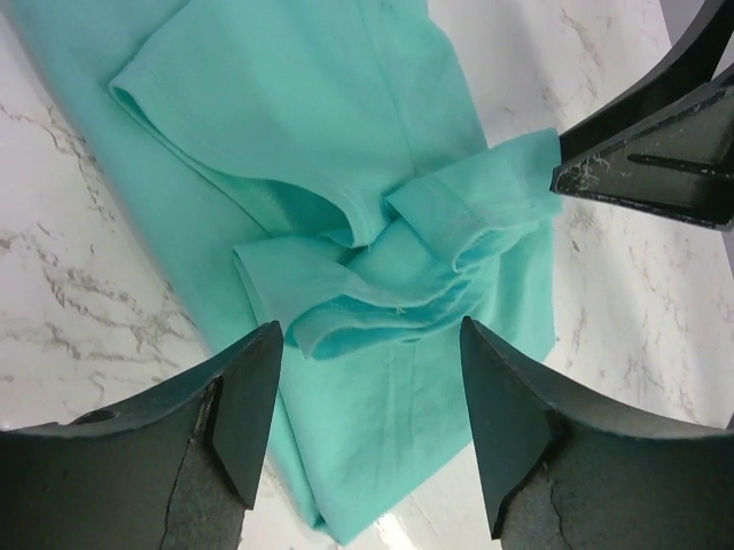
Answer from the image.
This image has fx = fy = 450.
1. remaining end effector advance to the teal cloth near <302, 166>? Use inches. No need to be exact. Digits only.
4
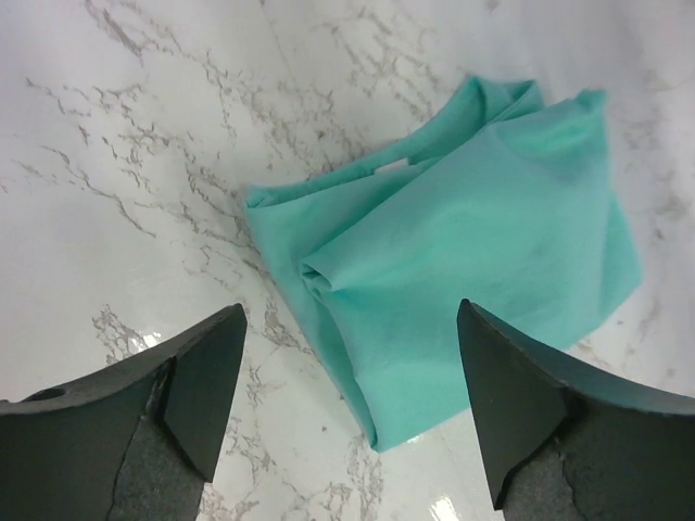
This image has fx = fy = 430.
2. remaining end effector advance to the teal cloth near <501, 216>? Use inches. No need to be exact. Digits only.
4
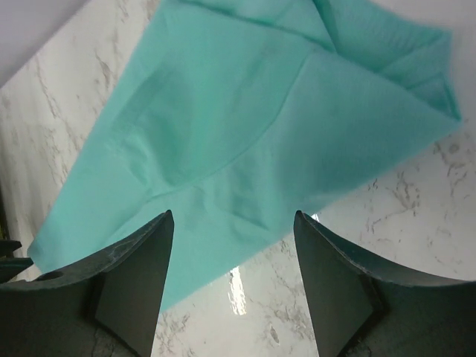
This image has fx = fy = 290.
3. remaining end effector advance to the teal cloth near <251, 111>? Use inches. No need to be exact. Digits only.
4
